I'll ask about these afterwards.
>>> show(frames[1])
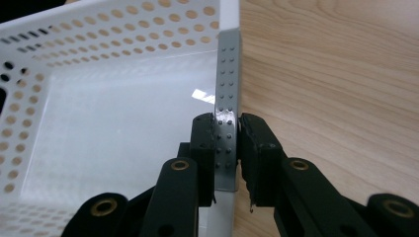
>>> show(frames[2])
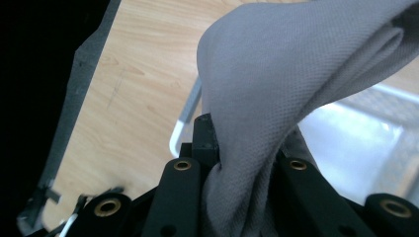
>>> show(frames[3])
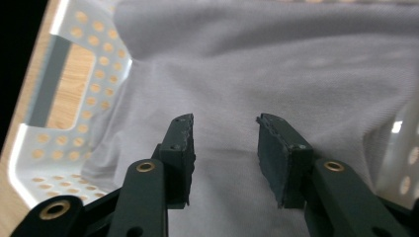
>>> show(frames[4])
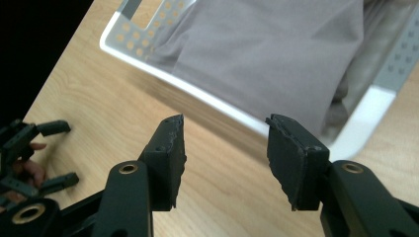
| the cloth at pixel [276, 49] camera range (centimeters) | 19.2 |
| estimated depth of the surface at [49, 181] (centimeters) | 27.8 |
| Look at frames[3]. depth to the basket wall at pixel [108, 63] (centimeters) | 21.8 |
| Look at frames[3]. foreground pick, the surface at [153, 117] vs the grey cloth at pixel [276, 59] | grey cloth at pixel [276, 59] |
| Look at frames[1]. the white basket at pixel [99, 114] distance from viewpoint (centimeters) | 22.4 |
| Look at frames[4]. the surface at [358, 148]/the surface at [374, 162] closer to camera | surface at [358, 148] |
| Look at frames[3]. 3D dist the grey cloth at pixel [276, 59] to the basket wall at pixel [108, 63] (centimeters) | 16.4 |
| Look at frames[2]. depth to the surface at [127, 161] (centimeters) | 41.4 |
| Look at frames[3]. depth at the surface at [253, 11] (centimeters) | 17.0 |
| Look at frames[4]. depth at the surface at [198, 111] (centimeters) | 24.1 |
